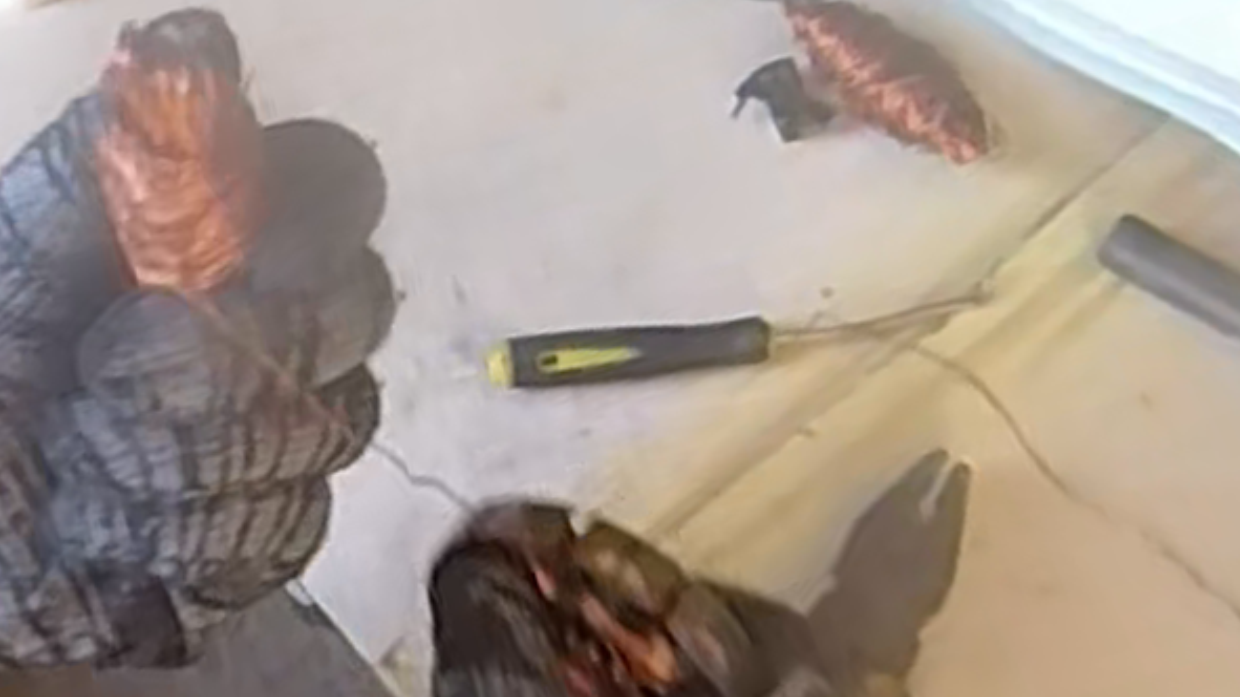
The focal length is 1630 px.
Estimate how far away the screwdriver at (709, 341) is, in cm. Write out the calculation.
Edge pixels: (487, 357), (968, 309)
Physical size across the line of sight ≈ 15.2 cm
Size in the image = √((968 - 487)² + (357 - 309)²) = 483 px
Distance = focal length × physical size / size in the image = 1630 × 15.2 / 483 = 51.3 cm
